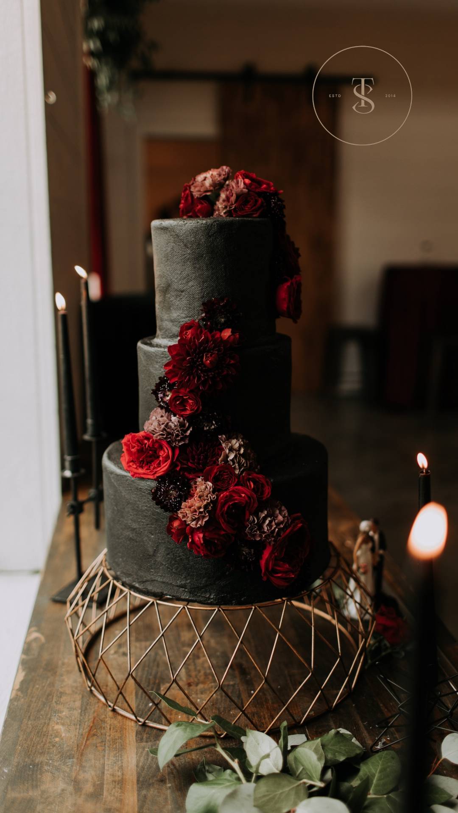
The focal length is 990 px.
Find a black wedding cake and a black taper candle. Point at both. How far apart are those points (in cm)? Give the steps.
Black wedding cake: at (217, 431), depth ≈ 107.5 cm
Black taper candle: at (67, 391), depth ≈ 127.7 cm
Offset in the image plane ≈ 20.1 cm
Depth offset = 127.7 - 107.5 = 20.2 cm
Straight-line distance = √(offset in the image plane² + depth offset²) = √(20.1² + 20.2²) = 28.5 cm
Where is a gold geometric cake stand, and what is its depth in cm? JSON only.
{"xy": [222, 650], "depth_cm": 122.7}
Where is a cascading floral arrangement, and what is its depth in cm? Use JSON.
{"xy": [211, 459], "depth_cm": 106.1}
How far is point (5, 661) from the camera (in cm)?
121.3
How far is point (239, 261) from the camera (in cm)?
108.1
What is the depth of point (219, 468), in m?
1.04
